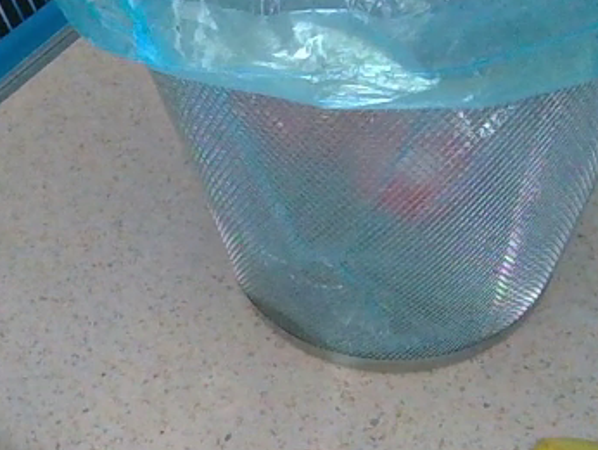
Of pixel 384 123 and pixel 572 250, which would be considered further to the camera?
pixel 572 250

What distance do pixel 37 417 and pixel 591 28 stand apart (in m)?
0.37

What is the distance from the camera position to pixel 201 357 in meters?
0.43

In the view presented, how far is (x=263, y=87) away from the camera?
0.21 meters

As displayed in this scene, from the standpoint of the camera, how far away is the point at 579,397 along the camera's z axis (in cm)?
39.7

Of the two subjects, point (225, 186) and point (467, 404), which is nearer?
point (225, 186)

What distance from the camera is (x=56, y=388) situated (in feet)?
1.41

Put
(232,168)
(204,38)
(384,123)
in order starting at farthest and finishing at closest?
(232,168), (384,123), (204,38)

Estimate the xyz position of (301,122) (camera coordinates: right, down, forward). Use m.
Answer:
(0.000, -0.038, 0.252)

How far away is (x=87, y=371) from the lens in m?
0.43

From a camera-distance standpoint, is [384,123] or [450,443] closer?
[384,123]

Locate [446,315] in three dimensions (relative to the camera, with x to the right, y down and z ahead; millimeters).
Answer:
(75, 47, 363)

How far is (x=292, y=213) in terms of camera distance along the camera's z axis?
306 millimetres

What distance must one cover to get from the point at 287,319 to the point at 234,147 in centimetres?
15.1

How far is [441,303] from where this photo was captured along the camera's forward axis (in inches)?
13.81

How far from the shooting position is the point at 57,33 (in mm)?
721

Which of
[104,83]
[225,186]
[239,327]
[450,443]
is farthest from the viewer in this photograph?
[104,83]

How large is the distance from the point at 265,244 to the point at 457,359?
0.467 ft

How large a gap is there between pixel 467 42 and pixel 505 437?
262 mm

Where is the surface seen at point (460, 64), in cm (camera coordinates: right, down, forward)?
(4.5, -4.5, 19.8)

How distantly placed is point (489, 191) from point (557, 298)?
18.3 cm

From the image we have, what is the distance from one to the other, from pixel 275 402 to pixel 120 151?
0.27 meters

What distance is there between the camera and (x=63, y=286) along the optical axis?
479 millimetres
